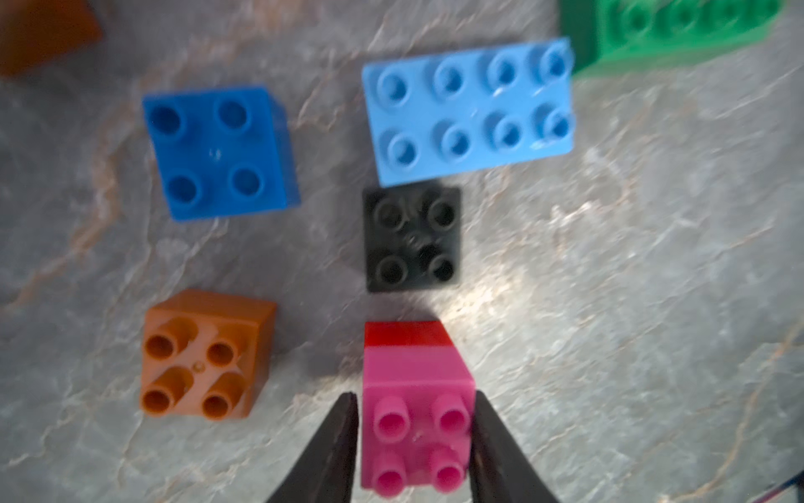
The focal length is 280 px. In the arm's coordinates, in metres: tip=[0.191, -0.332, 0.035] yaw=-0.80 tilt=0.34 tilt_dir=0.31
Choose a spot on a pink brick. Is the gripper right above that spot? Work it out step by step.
Pink brick: pixel (417, 418)
Going straight down, the gripper lands at: (405, 407)
Error right in the picture ≈ 0.001 m
Error up in the picture ≈ 0.009 m, after correcting for the viewing angle (in raw pixels, the point is below the landing spot)
Picture right, in the arm's axes = (cos(yaw), sin(yaw)) = (cos(-0.80), sin(-0.80)) = (0.697, -0.717)
Picture up, in the arm's axes = (-sin(yaw), cos(yaw)) = (0.717, 0.697)
Move = error right × picture right + error up × picture up = 0.001 × (0.697, -0.717) + 0.009 × (0.717, 0.697) = (0.007, 0.006) m
Target = tip + move = (0.191, -0.332) + (0.007, 0.006) = (0.198, -0.326) m
Length of the move = √(0.007² + 0.006²) = 0.009 m
Lined up (within 0.02 m)? 0.009 < 0.02, so yes
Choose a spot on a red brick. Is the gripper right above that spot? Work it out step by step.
Red brick: pixel (404, 335)
Going straight down, the gripper lands at: (405, 407)
Error right in the picture ≈ 0.001 m
Error up in the picture ≈ 0.018 m
Picture right, in the arm's axes = (cos(yaw), sin(yaw)) = (cos(-0.80), sin(-0.80)) = (0.697, -0.717)
Picture up, in the arm's axes = (-sin(yaw), cos(yaw)) = (0.717, 0.697)
Move = error right × picture right + error up × picture up = 0.001 × (0.697, -0.717) + 0.018 × (0.717, 0.697) = (0.014, 0.012) m
Target = tip + move = (0.191, -0.332) + (0.014, 0.012) = (0.205, -0.320) m
Length of the move = √(0.014² + 0.012²) = 0.018 m
Lined up (within 0.02 m)? 0.018 < 0.02, so yes
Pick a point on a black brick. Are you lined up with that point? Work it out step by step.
Black brick: pixel (413, 240)
Going straight down, the gripper lands at: (405, 407)
Error right in the picture ≈ 0.003 m
Error up in the picture ≈ 0.053 m
Picture right, in the arm's axes = (cos(yaw), sin(yaw)) = (cos(-0.80), sin(-0.80)) = (0.697, -0.717)
Picture up, in the arm's axes = (-sin(yaw), cos(yaw)) = (0.717, 0.697)
Move = error right × picture right + error up × picture up = 0.003 × (0.697, -0.717) + 0.053 × (0.717, 0.697) = (0.040, 0.035) m
Target = tip + move = (0.191, -0.332) + (0.040, 0.035) = (0.231, -0.297) m
Length of the move = √(0.040² + 0.035²) = 0.053 m
Lined up (within 0.02 m)? 0.053 ≥ 0.02, so no
